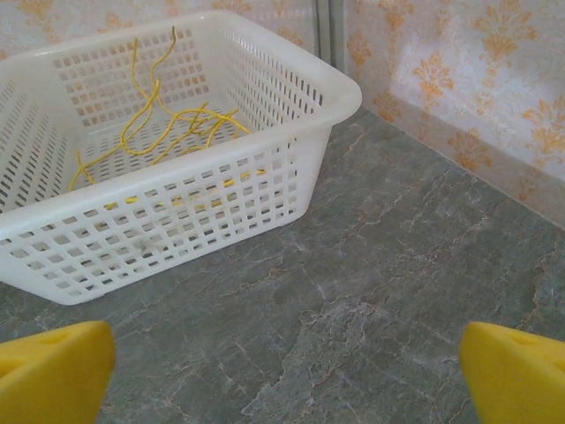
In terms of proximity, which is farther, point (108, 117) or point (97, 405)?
point (108, 117)

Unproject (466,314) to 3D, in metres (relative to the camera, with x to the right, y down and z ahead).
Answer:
(0.108, 0.063, 0.204)

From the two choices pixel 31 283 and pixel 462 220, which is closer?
pixel 31 283

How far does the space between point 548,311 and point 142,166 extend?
0.361m

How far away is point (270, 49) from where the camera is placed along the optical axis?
306 mm

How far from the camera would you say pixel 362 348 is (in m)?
0.197

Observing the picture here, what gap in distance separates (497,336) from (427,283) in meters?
0.151

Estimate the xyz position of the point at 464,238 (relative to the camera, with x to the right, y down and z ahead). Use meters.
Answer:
(0.129, 0.021, 0.247)

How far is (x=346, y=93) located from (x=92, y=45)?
1.150ft

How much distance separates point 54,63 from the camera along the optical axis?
1.286 feet

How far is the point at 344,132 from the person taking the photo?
0.374 meters

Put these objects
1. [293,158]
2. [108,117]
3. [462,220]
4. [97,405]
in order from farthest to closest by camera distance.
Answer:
1. [108,117]
2. [462,220]
3. [293,158]
4. [97,405]

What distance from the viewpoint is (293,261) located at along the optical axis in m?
0.250

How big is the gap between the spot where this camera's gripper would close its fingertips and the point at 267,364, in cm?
11.6

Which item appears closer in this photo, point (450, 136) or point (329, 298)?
point (329, 298)

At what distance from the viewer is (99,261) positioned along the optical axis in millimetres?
207

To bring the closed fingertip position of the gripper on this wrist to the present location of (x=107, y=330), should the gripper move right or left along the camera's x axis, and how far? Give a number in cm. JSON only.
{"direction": "left", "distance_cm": 4.9}

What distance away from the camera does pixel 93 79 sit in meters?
0.413

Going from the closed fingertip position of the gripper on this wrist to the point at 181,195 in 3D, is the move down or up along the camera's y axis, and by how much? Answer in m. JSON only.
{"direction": "up", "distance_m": 0.043}

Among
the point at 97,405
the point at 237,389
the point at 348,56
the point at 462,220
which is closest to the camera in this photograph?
the point at 97,405

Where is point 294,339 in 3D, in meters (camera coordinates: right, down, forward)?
(0.005, 0.078, 0.206)

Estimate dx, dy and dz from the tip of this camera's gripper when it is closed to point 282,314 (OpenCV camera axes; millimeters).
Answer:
(-2, 32, 126)

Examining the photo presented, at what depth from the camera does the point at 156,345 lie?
21.3cm

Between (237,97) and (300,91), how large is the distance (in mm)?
176

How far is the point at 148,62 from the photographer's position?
1.401 feet

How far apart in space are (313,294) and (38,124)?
330mm

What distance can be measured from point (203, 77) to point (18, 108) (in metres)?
0.209
